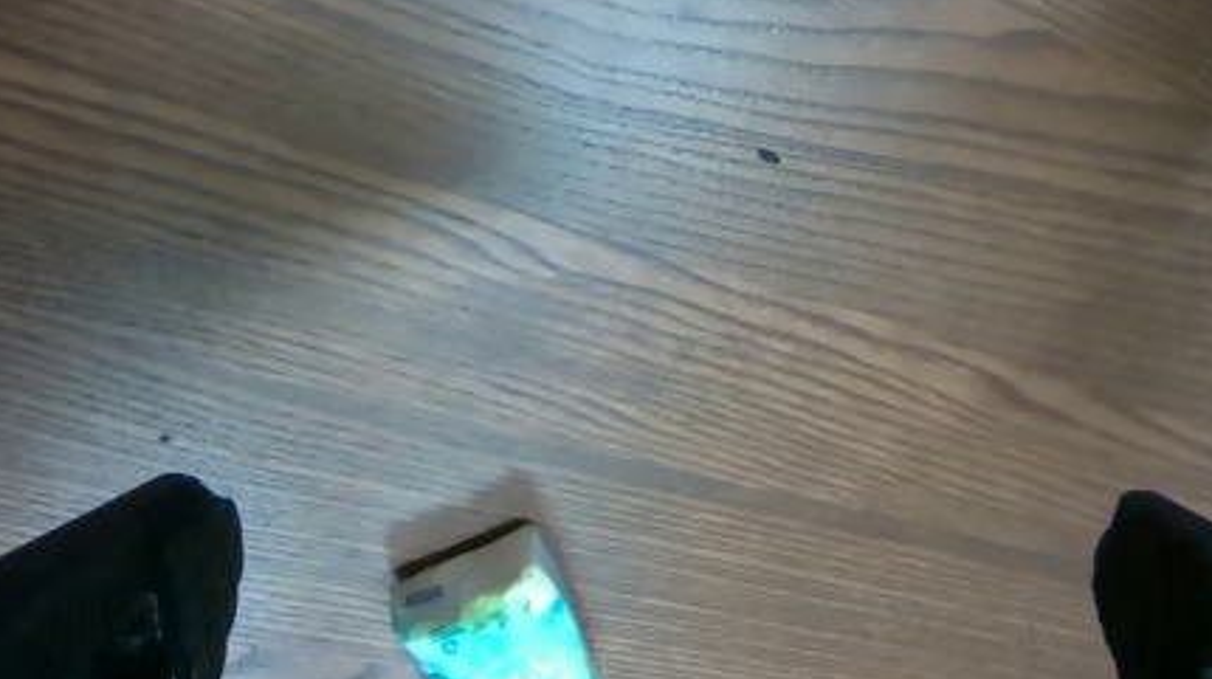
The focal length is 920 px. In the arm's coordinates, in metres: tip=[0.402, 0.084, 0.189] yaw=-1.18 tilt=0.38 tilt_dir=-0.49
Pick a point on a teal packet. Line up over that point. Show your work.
Teal packet: pixel (480, 609)
Going straight down, the gripper lands at: (465, 185)
Offset right in the image ≈ -0.002 m
Offset up in the image ≈ -0.127 m
Image right, in the arm's axes = (cos(yaw), sin(yaw)) = (cos(-1.18), sin(-1.18)) = (0.381, -0.925)
Image up, in the arm's axes = (-sin(yaw), cos(yaw)) = (0.925, 0.381)
Move = offset right * image right + offset up * image up = -0.002 * (0.381, -0.925) + (-0.127) * (0.925, 0.381) = (-0.118, -0.047) m
Target = tip + move = (0.402, 0.084) + (-0.118, -0.047) = (0.284, 0.037) m
Length of the move = sqrt((-0.118)^2 + (-0.047)^2) = 0.127 m
Lined up before the move (within 0.02 m)? 0.127 >= 0.02, so no
